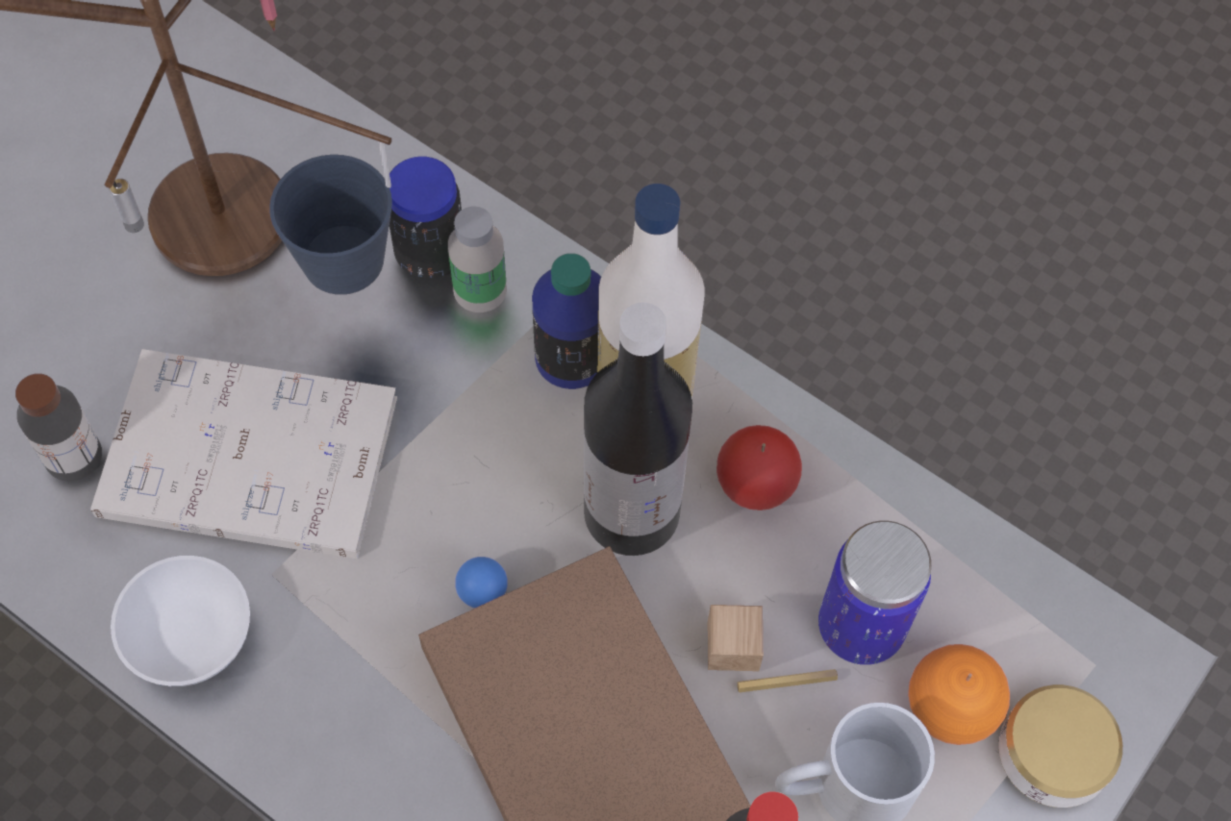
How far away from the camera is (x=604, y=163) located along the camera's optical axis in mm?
2488

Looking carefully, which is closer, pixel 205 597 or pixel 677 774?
pixel 677 774

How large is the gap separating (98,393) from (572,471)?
15.41 inches

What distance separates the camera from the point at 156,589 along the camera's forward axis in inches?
54.43

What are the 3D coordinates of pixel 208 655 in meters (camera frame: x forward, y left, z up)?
(1.370, 0.307, -0.185)

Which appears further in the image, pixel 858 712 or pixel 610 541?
pixel 610 541

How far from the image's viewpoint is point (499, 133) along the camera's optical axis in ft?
8.228

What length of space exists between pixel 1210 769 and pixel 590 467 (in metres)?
1.136

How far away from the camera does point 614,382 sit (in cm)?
122.3

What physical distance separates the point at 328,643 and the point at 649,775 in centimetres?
26.8

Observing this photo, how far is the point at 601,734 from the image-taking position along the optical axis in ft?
4.319

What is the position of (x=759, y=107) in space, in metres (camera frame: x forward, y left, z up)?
(2.535, -0.201, 0.424)

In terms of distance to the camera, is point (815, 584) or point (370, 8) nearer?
point (815, 584)

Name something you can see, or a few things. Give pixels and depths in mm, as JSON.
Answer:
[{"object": "ball", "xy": [480, 581], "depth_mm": 1362}, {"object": "book", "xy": [246, 454], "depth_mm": 1432}]

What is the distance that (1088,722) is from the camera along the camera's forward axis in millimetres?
1324

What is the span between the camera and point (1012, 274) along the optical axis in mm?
2418

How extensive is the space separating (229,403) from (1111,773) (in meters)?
0.732

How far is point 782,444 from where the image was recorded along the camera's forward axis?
1.396 m
